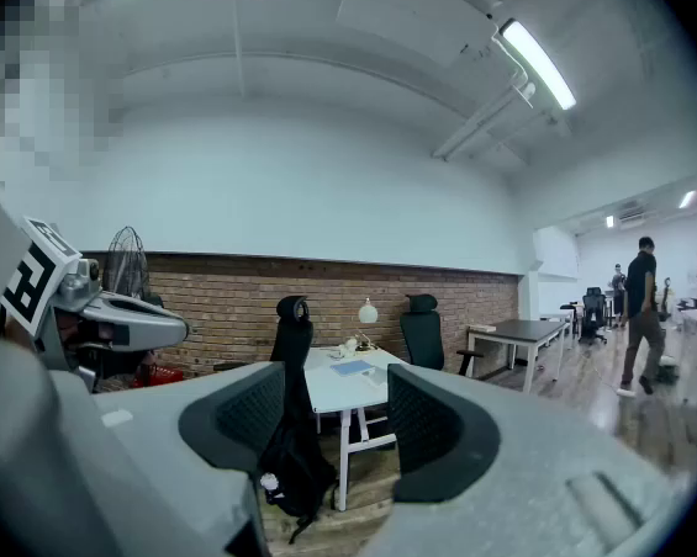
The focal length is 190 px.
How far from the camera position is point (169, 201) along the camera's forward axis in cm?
101.9

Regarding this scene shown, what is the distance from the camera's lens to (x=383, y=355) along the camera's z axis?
1.218 m

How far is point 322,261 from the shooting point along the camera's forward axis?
1.496 m

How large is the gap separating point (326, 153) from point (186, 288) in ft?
5.309

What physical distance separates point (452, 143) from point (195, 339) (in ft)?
10.061

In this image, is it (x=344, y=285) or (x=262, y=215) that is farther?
(x=344, y=285)

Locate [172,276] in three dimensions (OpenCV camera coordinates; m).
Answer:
(-1.394, -0.010, 1.130)

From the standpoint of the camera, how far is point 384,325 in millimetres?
1610

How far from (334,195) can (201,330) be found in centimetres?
150.7

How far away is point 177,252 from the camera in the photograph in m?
1.035

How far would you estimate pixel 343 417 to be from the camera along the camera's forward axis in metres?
0.632

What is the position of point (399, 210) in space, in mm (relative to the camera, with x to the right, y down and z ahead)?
(461, -615, 1614)

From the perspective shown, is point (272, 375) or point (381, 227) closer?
point (272, 375)

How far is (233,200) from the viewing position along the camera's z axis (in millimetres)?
1185

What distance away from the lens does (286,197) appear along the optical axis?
1.311 metres

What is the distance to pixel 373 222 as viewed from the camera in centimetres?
151.7

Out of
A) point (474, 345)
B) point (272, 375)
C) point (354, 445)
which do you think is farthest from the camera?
point (474, 345)

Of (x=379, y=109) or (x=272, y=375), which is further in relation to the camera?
(x=379, y=109)

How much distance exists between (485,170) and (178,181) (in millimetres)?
3630

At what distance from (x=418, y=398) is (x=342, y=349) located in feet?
3.822

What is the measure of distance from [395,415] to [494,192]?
10.565 feet

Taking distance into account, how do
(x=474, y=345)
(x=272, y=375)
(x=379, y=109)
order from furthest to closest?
1. (x=474, y=345)
2. (x=379, y=109)
3. (x=272, y=375)

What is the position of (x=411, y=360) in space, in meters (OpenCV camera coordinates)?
(0.493, 0.635, 1.364)
